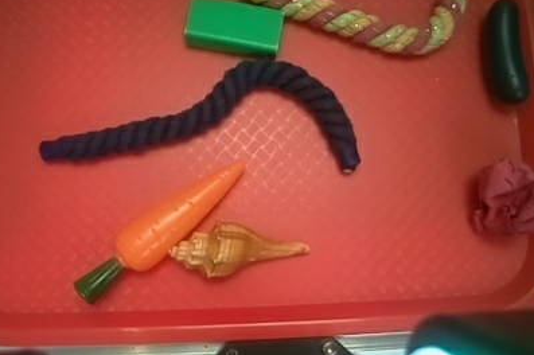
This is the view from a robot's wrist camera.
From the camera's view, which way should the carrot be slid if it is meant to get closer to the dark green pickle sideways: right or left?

right

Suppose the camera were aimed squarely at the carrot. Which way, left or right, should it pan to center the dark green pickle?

right

